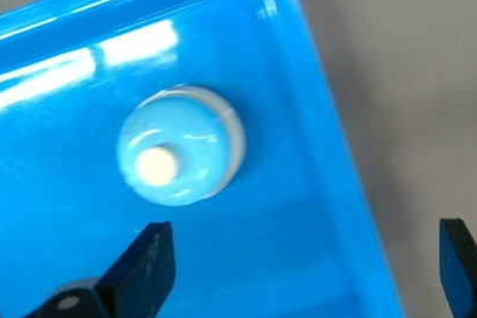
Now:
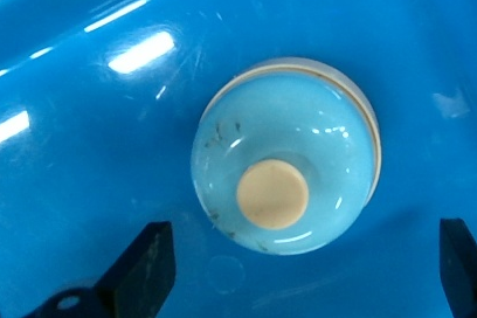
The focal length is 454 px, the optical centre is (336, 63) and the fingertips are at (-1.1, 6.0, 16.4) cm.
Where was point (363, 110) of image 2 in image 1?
[229, 122]
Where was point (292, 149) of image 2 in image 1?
[173, 142]
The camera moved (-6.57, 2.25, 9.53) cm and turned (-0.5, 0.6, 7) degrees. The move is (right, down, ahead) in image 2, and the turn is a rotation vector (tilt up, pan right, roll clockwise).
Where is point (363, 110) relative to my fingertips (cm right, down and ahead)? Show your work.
Match in image 1: (229, 122)
Lens distortion: small
Without the rotation = (229, 122) rotated by (0.5, -0.6, -7) degrees = (232, 131)
Disparity in x = 232 − 363 = -131 px
Pixels from centre = 232 − 336 = -104 px
Depth = (focal length × move right − pixels from centre × move ahead) / disparity = (454 × (-6.57) − (-104) × 9.53) / (-131) = (-2982.78 − (-991.12)) / (-131) = -1991.66 / (-131) = 15.2 cm
Right of the camera = (x − centre x) × depth / focal length = (363 − 336) × 15.2 / 454 = 0.9 cm
Down from the camera = (y − centre y) × depth / focal length = (110 − 63) × 15.2 / 454 = 1.6 cm
Offset = (right, down, depth) − fingertips = (0.9, 1.6, 15.2) − (-1.1, 6.0, 16.4) = (2.0, -4.4, -1.2) cm
Between the fingers? no
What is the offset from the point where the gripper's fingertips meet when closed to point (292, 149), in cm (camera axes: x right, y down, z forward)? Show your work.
Match in image 1: (173, 142)
Lens distortion: small
Without the rotation = (173, 142) rotated by (0.5, -0.6, -7) degrees = (179, 158)
Disparity in x = 179 − 292 = -113 px
Pixels from centre = 179 − 336 = -157 px
Depth = (focal length × move right − pixels from centre × move ahead) / disparity = (454 × (-6.57) − (-157) × 9.53) / (-113) = (-2982.78 − (-1496.21)) / (-113) = -1486.57 / (-113) = 13.2 cm
Right of the camera = (x − centre x) × depth / focal length = (292 − 336) × 13.2 / 454 = -1.3 cm
Down from the camera = (y − centre y) × depth / focal length = (149 − 63) × 13.2 / 454 = 2.5 cm
Offset = (right, down, depth) − fingertips = (-1.3, 2.5, 13.2) − (-1.1, 6.0, 16.4) = (-0.2, -3.5, -3.2) cm
Between the fingers? no
